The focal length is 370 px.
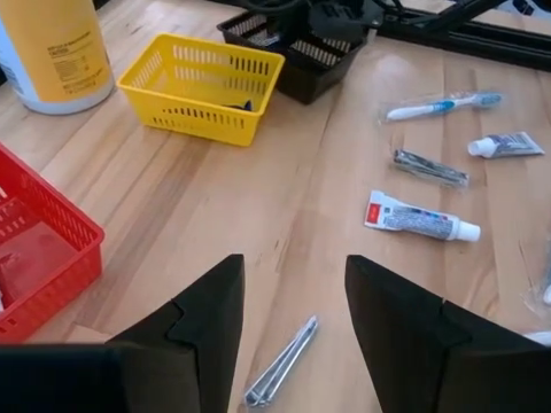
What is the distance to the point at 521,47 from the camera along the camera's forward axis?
1.850 ft

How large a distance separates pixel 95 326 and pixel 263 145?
0.240 meters

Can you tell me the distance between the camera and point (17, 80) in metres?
0.379

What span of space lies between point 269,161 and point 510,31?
46.4 centimetres

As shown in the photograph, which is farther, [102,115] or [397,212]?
[102,115]

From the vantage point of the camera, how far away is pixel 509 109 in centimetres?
49.1

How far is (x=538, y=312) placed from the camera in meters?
0.314

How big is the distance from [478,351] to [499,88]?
0.569 meters

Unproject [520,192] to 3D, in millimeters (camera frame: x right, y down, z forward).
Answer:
(259, -15, 398)

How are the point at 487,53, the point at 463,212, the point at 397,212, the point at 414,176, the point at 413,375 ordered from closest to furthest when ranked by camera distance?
the point at 413,375, the point at 397,212, the point at 463,212, the point at 414,176, the point at 487,53

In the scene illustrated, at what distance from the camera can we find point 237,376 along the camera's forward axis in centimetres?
26.0

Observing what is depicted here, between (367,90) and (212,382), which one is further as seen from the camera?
(367,90)

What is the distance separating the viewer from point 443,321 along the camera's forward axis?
6.6 cm

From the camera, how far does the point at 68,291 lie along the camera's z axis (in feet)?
0.879

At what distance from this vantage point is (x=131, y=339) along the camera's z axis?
0.199ft

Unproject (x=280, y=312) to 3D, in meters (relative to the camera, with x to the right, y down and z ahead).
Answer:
(0.004, 0.084, 0.293)

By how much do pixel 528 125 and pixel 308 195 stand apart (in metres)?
0.315
